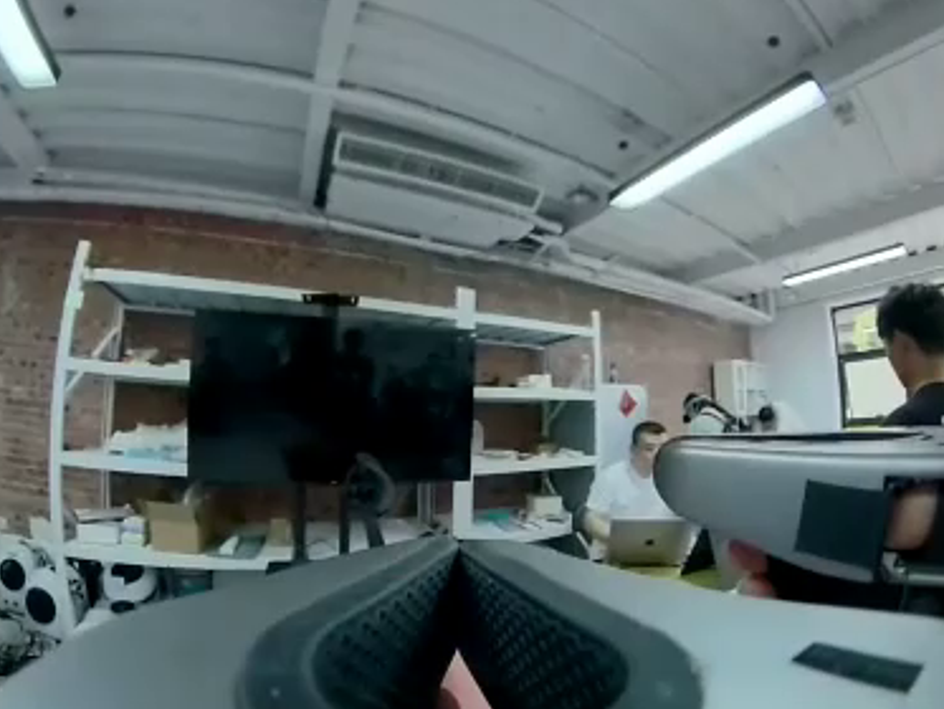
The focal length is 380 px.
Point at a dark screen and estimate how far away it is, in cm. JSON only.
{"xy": [327, 398], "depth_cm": 153.0}
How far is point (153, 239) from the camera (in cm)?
197.3
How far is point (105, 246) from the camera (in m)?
1.829
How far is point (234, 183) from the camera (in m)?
2.268
